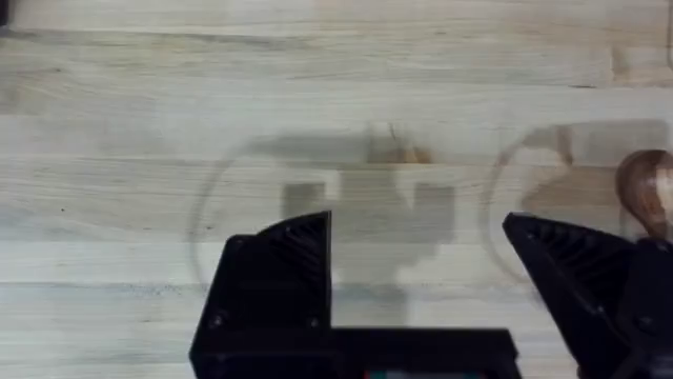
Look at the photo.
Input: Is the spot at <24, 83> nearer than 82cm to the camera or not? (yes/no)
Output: yes
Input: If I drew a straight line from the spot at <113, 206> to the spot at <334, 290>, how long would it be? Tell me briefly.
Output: Around 26.8cm.
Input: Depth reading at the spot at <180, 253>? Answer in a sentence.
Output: Its depth is about 43.5cm.
